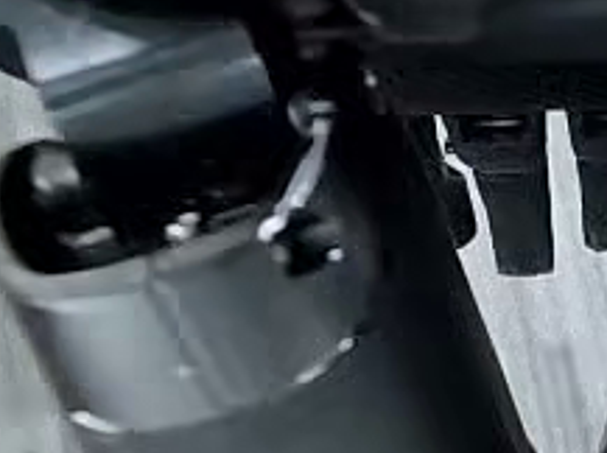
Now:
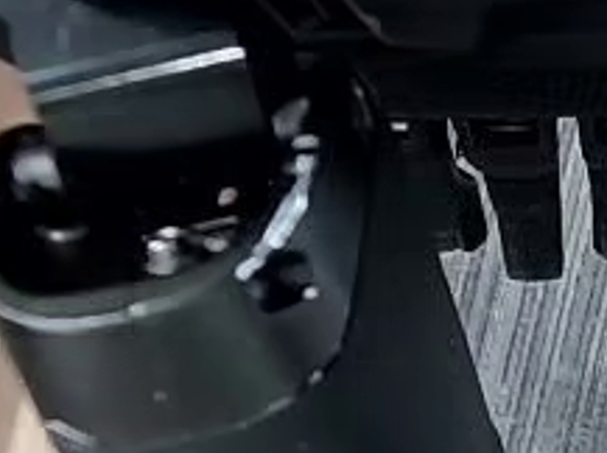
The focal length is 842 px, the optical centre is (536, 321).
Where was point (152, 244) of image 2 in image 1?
on the gripper
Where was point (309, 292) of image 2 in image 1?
on the gripper
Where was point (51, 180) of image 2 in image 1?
on the gripper
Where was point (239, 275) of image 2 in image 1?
moved
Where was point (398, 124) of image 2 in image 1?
on the gripper
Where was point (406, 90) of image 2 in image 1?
on the gripper
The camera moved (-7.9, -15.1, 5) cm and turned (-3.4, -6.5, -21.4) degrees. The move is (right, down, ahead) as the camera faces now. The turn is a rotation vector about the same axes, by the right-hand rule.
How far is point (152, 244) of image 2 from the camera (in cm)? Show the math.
Same point in image 1: it moves with the camera, so can't triangulate
Depth ≈ 6.2 cm
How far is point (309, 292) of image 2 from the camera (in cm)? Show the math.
Same point in image 1: it moves with the camera, so can't triangulate
Depth ≈ 6.1 cm
